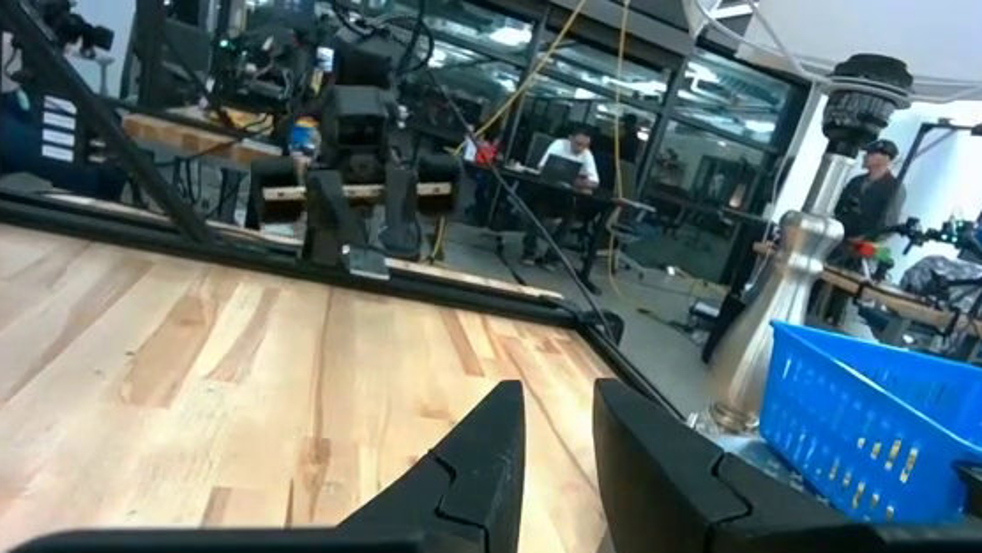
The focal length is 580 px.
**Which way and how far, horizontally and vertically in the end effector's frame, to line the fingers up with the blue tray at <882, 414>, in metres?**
Right 0.129 m, down 0.057 m

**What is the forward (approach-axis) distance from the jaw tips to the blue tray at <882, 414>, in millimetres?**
96 mm

